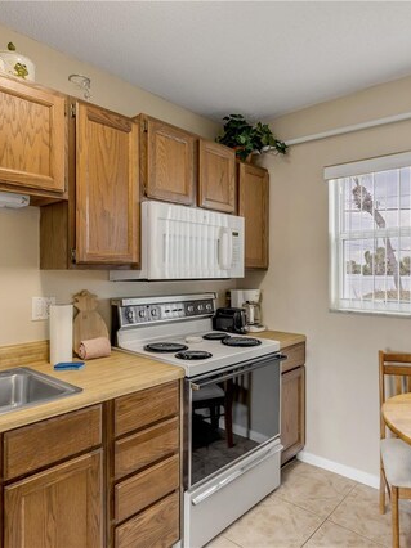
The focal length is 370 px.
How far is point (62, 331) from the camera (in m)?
1.898
